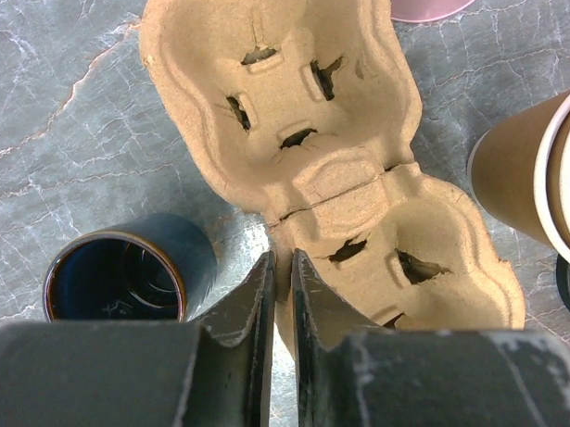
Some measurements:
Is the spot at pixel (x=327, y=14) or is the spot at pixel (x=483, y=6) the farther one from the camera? The spot at pixel (x=483, y=6)
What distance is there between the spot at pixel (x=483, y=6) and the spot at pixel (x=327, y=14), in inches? Roughly 4.4 in
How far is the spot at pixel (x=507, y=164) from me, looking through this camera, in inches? Roughly 6.4 in
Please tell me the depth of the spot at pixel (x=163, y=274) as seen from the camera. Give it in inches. Roughly 9.0 in
